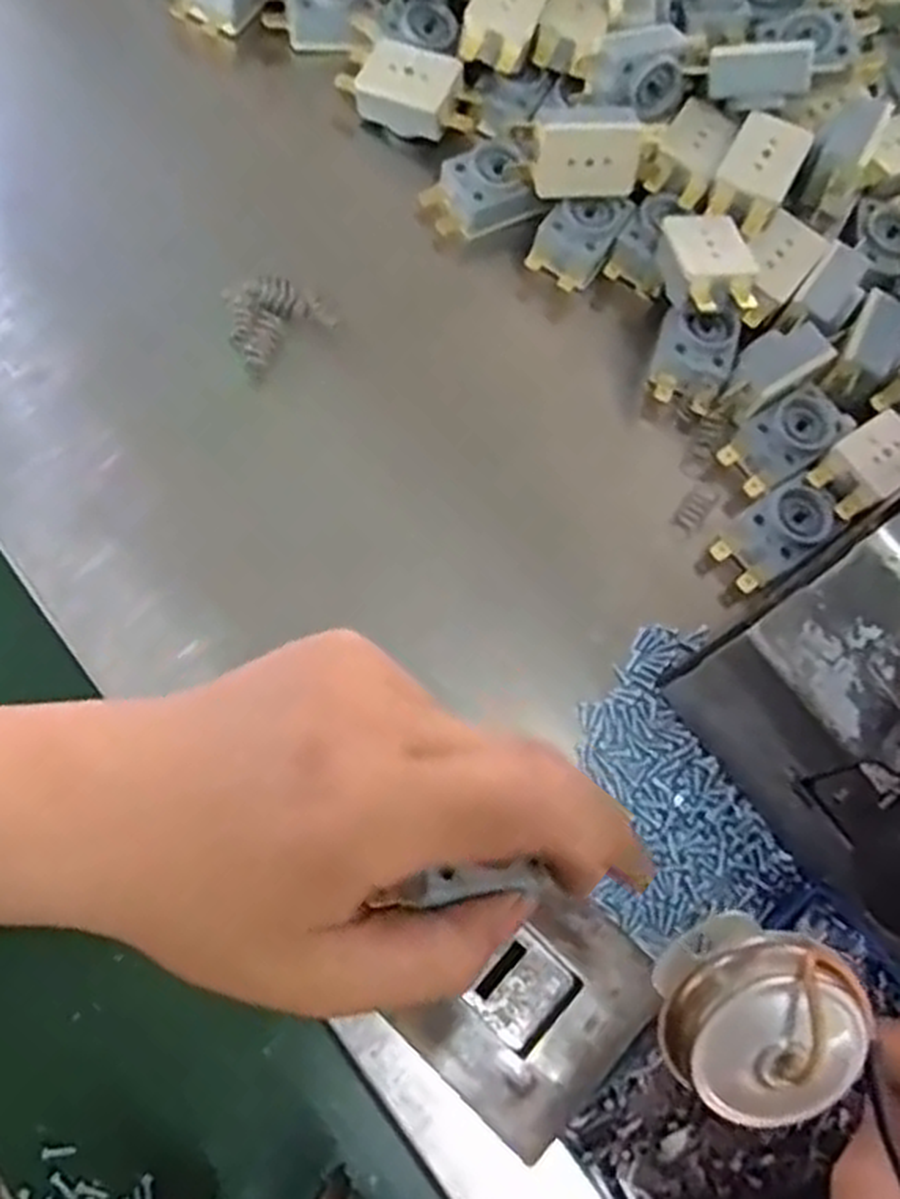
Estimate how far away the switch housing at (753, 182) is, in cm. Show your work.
Endpoints: (802, 127), (743, 234)
Physical size ≈ 4.7 cm
Apparent size = sqrt((802 - 743)^2 + (234 - 127)^2) = 122 px
Focal length ≈ 950 px
Distance = focal length * physical size / apparent size = 950 * 4.7 / 122 = 36.6 cm
